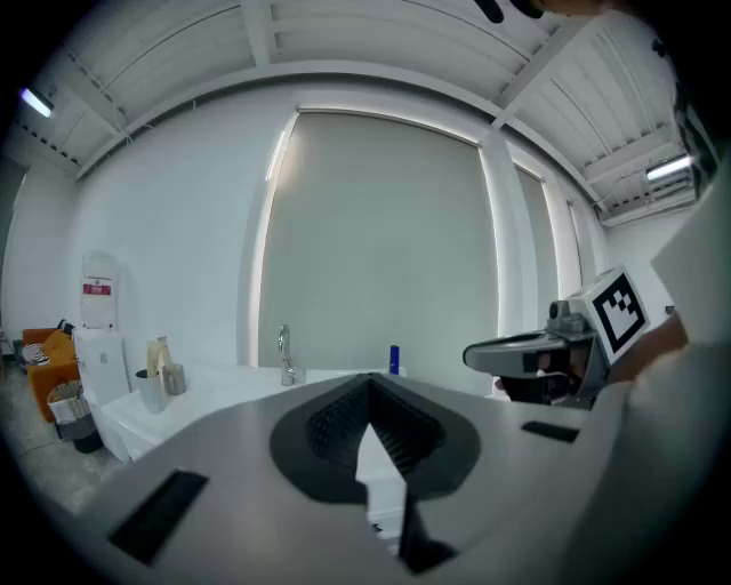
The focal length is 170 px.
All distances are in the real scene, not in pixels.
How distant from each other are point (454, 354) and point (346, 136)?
5.200 ft

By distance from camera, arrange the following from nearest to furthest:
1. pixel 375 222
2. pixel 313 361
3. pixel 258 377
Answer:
1. pixel 258 377
2. pixel 313 361
3. pixel 375 222

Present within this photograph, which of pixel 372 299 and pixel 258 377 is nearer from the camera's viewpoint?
pixel 258 377

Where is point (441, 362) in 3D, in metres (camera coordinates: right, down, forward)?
(0.434, 0.406, 0.910)

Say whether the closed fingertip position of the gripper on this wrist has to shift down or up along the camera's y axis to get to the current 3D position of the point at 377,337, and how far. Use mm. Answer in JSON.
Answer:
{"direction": "down", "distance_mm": 179}

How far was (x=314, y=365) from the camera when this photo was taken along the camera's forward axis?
81.0cm

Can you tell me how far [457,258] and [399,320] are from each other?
1.743ft

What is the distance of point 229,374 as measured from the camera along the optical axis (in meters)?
0.583

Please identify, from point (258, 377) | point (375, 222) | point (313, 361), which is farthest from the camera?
point (375, 222)

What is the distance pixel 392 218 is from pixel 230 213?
845 millimetres

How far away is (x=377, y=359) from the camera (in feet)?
2.824

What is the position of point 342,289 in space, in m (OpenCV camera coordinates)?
(-0.123, -0.015, 0.861)

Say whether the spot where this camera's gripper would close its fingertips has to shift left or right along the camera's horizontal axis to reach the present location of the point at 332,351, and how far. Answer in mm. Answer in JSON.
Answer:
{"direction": "left", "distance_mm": 176}

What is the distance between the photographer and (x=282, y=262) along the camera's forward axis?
828 mm

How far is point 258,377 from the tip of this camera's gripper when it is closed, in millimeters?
728

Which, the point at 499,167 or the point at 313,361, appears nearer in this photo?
the point at 313,361

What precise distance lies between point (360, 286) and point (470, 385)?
36.88 inches

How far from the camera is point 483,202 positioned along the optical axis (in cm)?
105.6

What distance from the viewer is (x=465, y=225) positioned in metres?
1.007

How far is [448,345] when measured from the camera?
0.925m

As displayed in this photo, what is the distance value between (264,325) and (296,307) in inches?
7.53

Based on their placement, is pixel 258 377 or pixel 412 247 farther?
pixel 412 247

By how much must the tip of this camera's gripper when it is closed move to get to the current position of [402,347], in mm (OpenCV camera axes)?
(185, 242, 775)

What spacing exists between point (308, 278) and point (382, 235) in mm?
451

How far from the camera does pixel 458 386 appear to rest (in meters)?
0.915

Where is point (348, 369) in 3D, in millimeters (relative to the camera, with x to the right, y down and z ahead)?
(-89, 394, 835)

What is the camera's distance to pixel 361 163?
93.5 cm
